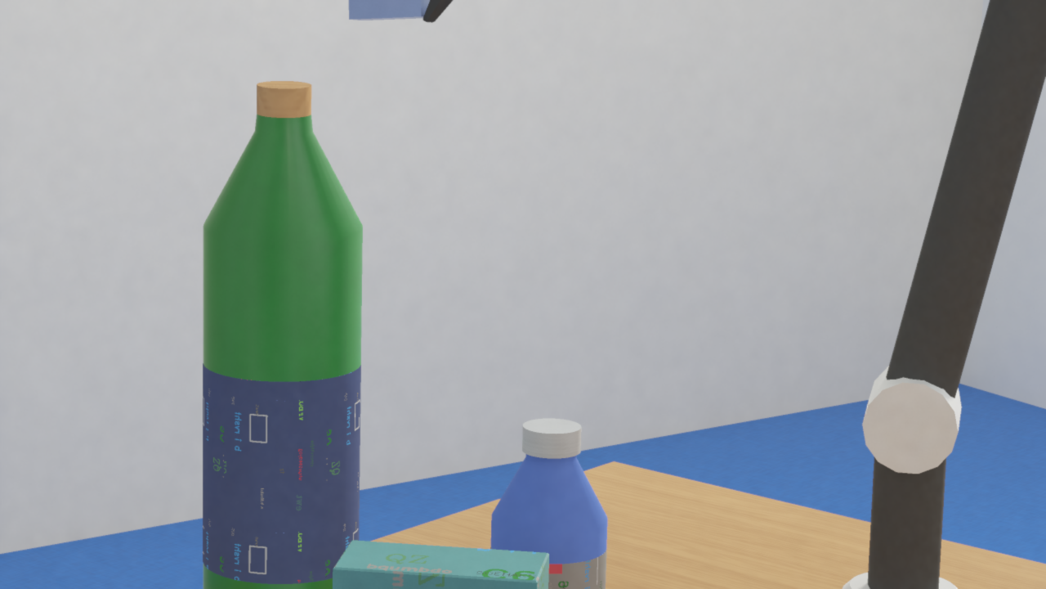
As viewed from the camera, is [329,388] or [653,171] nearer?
[329,388]

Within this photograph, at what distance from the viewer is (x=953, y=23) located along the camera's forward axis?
5742mm

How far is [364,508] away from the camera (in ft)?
16.293

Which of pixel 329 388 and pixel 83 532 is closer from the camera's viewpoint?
pixel 329 388

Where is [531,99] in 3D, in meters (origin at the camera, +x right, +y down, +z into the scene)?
(0.015, -0.352, 5.141)

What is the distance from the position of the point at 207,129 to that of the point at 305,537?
323.2 cm

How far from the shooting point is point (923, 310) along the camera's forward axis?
1.558 meters

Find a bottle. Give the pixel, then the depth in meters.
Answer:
[554,508], 1.440 meters

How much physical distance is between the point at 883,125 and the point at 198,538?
5.662 ft

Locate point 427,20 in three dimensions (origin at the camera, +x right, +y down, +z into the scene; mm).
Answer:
(-53, -152, 1581)

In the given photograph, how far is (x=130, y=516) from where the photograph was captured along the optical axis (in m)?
4.800

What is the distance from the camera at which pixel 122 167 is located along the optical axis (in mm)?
4665

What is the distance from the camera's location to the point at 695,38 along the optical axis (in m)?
5.344

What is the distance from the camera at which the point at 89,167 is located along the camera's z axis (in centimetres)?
462.8

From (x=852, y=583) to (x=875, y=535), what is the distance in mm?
36

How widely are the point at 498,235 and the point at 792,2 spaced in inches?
31.02

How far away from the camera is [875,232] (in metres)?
5.723

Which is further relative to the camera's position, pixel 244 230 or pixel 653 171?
pixel 653 171
